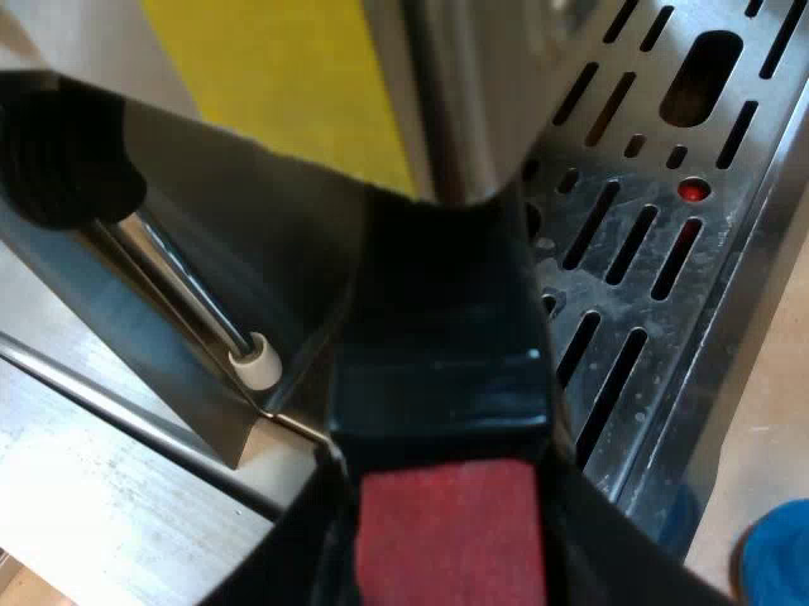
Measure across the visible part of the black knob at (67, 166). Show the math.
True size ≈ 2.7 cm
Edges: (45, 90), (85, 224)
Size in pixels = √((85 - 45)² + (224 - 90)²) = 140 px
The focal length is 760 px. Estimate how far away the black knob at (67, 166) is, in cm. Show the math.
Distance = focal length · true size / size in pixels = 760 · 2.7 / 140 = 14.7 cm
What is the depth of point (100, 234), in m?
0.173
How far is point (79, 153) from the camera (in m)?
0.151
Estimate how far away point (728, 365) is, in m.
0.242
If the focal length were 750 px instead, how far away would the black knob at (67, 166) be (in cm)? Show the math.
Distance = focal length · true size / size in pixels = 750 · 2.7 / 140 = 14.5 cm
